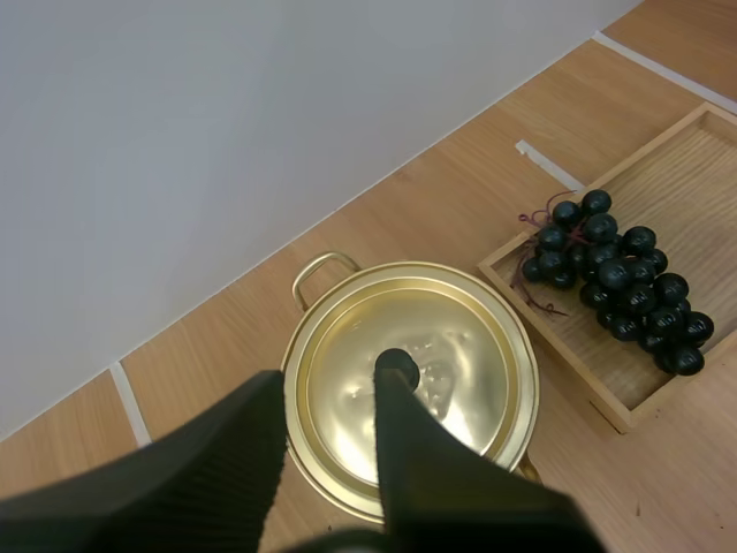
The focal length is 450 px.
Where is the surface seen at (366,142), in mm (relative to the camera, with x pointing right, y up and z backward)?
(-9, 123, -414)

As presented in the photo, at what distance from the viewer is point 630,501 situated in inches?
11.65

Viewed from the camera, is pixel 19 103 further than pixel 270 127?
No

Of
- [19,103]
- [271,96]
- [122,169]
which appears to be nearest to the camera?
[19,103]

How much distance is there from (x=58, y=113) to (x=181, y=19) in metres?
0.09

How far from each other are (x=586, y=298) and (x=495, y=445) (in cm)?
13.4

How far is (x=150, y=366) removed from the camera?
418 mm

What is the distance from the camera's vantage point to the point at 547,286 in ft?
1.20

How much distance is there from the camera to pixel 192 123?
1.007 feet

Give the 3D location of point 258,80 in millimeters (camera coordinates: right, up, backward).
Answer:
(-83, 137, -312)

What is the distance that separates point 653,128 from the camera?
16.65 inches

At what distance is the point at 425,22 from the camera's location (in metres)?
0.36

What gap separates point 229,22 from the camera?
0.900 feet

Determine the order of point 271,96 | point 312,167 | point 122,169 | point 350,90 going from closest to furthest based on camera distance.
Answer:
point 122,169
point 271,96
point 350,90
point 312,167

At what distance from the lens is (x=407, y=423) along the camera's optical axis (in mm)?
87

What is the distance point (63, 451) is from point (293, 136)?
345 millimetres

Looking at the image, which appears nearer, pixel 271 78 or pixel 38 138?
pixel 38 138

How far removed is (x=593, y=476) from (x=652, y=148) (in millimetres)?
278

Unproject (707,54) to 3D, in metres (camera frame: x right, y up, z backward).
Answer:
(0.335, 0.223, -0.449)

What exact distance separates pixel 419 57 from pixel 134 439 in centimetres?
41.2

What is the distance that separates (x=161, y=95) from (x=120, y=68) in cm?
2.8

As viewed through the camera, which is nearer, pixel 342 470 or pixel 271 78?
pixel 342 470

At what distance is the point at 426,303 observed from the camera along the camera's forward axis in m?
0.32
